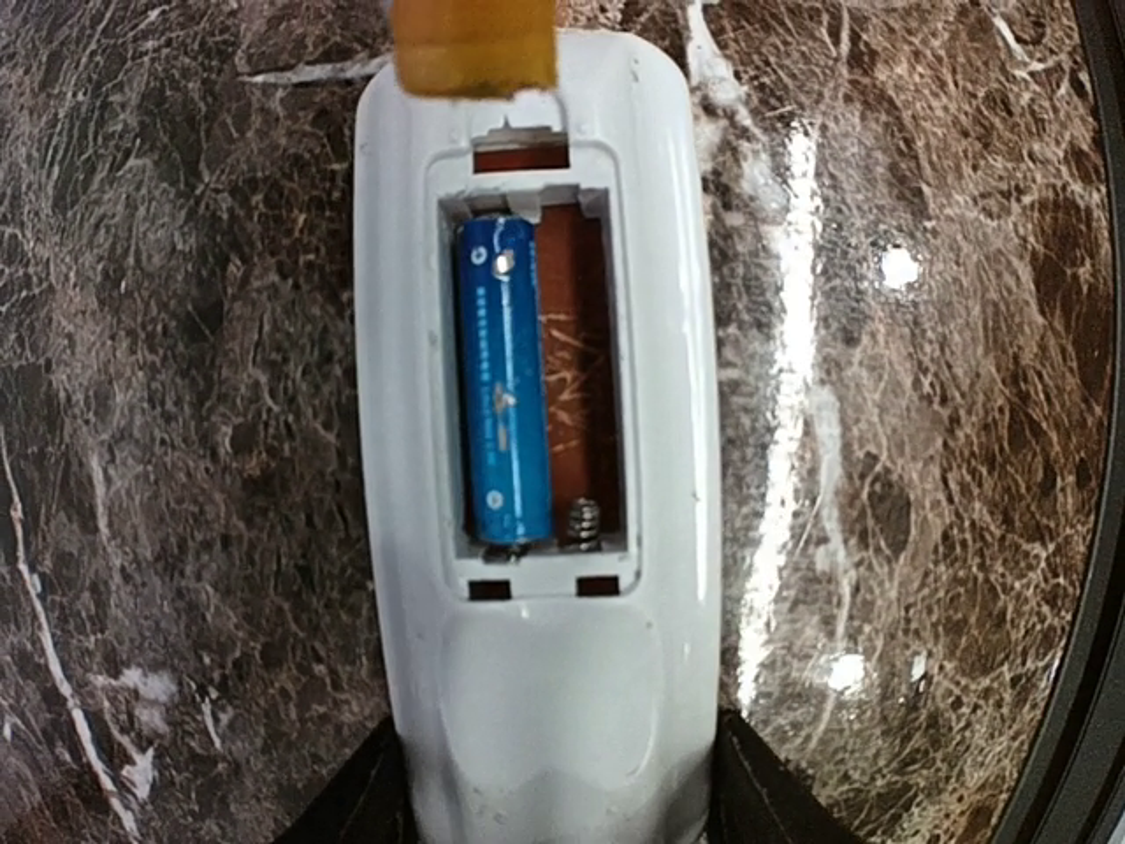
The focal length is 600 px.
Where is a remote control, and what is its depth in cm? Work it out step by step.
Pixel: (537, 440)
Endpoints: (362, 450), (718, 433)
Size in pixels = √((718 − 362)² + (450 − 433)²) = 356 px
Physical size ≈ 4.7 cm
Depth = focal length × physical size ÷ size in pixels = 600 × 4.7 ÷ 356 = 7.9 cm
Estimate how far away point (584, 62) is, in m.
0.071
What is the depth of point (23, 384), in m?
0.099
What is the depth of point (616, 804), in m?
0.075
